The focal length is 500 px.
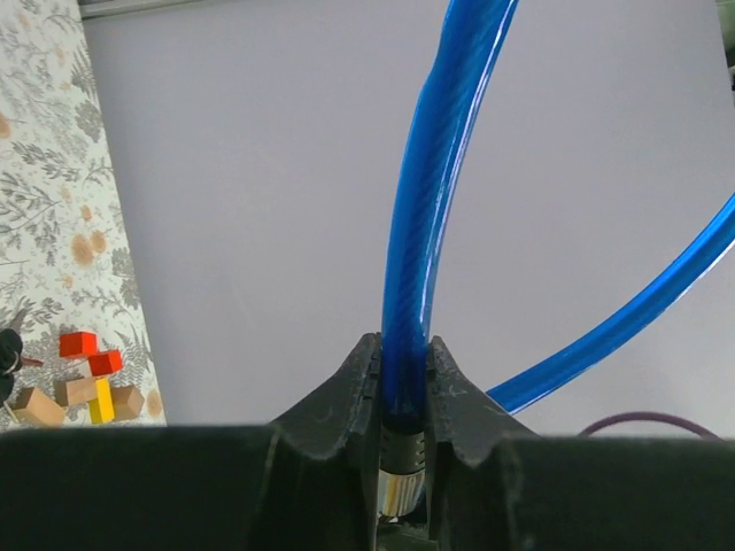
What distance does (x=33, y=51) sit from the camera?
2.013ft

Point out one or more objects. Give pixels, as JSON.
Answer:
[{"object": "cable", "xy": [425, 230]}]

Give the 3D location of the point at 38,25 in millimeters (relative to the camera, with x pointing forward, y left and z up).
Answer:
(633, 398, 303)

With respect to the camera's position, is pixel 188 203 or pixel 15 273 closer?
pixel 15 273

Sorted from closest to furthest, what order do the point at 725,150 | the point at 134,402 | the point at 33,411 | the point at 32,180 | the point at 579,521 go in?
the point at 579,521 < the point at 33,411 < the point at 32,180 < the point at 134,402 < the point at 725,150

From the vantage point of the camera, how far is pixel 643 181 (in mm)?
720

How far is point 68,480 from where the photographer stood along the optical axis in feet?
0.110

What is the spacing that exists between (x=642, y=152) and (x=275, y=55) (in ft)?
1.887

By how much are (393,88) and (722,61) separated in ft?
1.648

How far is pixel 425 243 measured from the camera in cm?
10.7

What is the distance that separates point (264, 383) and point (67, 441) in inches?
30.41

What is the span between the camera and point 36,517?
0.032 meters

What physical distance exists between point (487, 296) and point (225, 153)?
45.4cm

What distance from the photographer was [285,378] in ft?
2.551

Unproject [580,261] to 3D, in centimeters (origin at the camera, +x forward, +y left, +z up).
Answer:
(73.6, -32.9, 2.2)

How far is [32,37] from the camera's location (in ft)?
2.031

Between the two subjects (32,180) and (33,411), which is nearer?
(33,411)

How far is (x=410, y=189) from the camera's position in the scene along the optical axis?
4.12 inches
